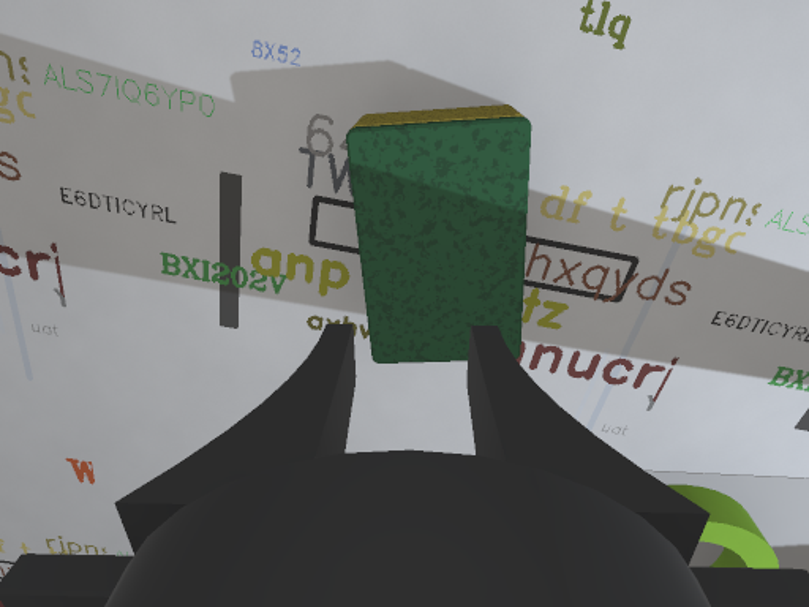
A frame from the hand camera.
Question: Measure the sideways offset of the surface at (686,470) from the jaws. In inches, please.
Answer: 6 inches to the right

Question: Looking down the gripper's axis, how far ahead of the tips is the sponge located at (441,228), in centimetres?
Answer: 6 centimetres

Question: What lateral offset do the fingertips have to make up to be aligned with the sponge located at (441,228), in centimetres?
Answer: 1 centimetre to the right

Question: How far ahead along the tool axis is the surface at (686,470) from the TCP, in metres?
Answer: 0.10 metres

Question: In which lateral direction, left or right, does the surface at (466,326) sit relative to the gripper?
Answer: Right

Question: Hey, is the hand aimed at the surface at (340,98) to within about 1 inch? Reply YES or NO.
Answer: NO

